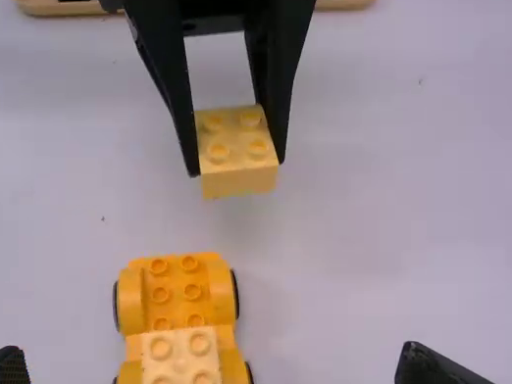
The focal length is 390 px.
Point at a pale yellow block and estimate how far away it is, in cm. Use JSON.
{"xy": [238, 161], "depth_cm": 15.8}
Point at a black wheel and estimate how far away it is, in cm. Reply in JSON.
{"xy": [233, 279], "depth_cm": 19.9}
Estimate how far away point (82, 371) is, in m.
0.19
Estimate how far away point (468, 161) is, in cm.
27.0
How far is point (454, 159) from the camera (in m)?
0.27
